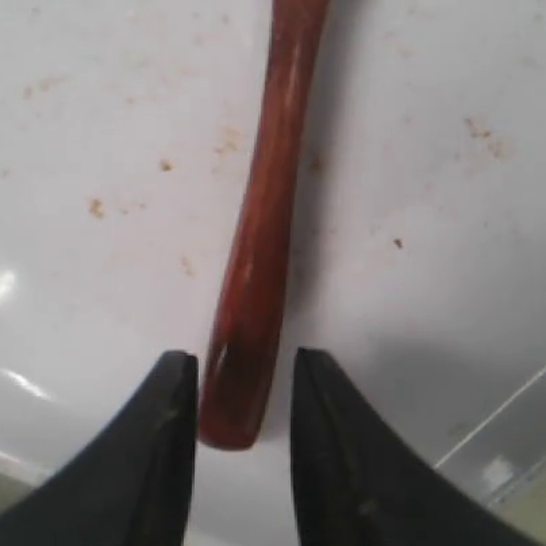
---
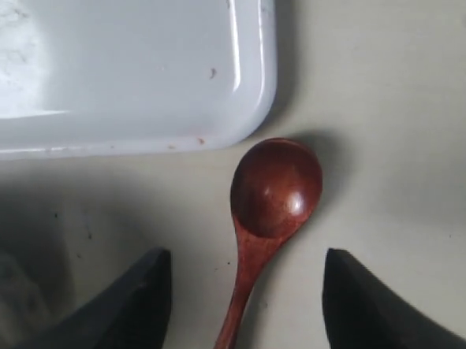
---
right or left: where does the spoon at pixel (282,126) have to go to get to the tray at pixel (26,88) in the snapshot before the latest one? Left.
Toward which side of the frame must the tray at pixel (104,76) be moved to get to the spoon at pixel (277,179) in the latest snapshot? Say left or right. Right.
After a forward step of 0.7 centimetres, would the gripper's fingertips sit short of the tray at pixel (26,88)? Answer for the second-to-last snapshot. Yes.
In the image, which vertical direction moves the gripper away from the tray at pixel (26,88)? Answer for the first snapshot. Down.
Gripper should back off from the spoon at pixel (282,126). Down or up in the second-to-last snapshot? Down.
